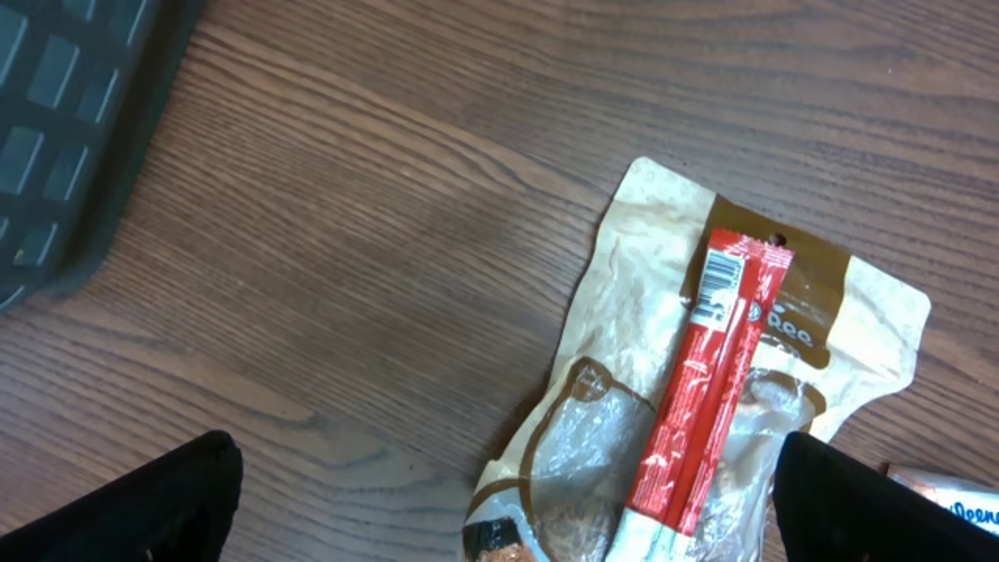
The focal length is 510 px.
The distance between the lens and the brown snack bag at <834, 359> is 22.4 cm.
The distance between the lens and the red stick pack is 21.4 cm.
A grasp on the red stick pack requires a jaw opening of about 2.8 cm.
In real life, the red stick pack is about 12.5 cm long.
